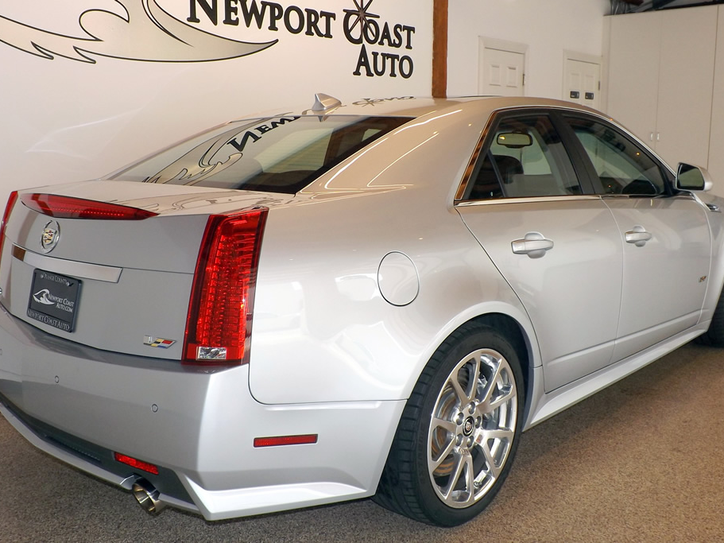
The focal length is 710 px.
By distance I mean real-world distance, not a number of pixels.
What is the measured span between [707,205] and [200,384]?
8.28ft

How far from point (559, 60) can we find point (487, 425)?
6.33 meters

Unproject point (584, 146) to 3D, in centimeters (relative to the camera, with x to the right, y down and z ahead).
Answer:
(79, -44, 254)

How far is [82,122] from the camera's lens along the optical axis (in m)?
3.44

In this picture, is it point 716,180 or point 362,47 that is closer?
point 362,47

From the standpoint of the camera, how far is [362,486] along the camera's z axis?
168 cm

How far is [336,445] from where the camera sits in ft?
5.30

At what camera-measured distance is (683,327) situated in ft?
9.87

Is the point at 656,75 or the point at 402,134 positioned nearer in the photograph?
the point at 402,134

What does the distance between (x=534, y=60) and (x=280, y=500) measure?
21.2 ft

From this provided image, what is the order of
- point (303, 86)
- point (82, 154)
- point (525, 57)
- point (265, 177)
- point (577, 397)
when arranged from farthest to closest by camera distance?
point (525, 57) → point (303, 86) → point (82, 154) → point (577, 397) → point (265, 177)

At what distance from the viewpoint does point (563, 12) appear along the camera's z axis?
297 inches

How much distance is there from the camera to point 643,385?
3.11 meters

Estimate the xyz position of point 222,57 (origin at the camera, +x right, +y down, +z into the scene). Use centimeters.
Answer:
(-79, -121, 406)

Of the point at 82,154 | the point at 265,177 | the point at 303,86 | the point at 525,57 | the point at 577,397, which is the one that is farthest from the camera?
the point at 525,57

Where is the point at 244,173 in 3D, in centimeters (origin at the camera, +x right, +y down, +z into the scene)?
(-32, -27, 196)

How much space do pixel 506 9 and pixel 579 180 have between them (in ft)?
15.8

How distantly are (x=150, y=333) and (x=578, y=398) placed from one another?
147cm

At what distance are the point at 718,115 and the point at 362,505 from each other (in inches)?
274

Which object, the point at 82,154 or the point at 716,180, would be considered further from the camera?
the point at 716,180

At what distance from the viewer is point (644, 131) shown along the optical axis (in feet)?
26.5

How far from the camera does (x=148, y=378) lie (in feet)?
4.87

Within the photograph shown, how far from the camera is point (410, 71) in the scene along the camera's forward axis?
17.5 feet
